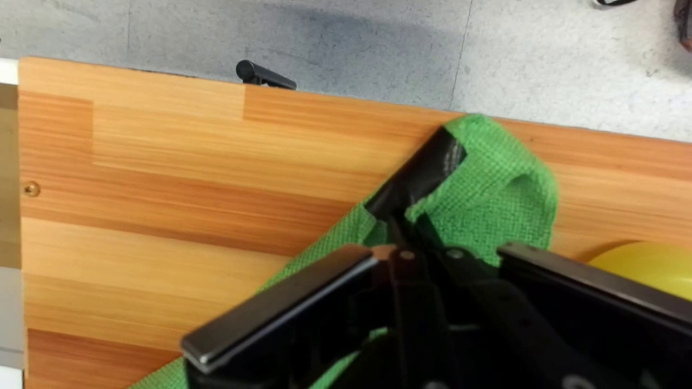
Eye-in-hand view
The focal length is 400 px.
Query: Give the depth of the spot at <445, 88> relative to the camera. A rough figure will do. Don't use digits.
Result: Seventy-six centimetres
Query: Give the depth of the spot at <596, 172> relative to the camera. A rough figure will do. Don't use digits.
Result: Seventeen centimetres
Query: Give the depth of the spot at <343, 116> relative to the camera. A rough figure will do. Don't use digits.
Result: Eighteen centimetres
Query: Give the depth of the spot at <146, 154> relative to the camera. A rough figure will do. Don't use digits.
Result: Nineteen centimetres
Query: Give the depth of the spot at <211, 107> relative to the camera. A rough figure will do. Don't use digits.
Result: Eighteen centimetres
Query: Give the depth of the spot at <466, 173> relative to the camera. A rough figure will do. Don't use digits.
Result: Sixteen centimetres
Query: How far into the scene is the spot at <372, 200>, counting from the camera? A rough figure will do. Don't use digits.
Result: Seventeen centimetres
